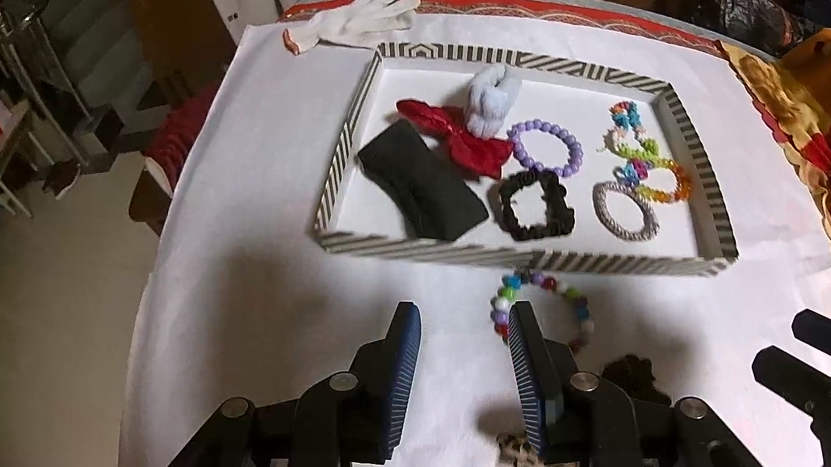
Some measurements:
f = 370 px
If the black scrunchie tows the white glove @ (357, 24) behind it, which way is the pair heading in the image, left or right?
right

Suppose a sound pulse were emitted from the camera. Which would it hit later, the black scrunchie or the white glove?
the white glove

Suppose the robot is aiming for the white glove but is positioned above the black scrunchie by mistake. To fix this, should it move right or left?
left

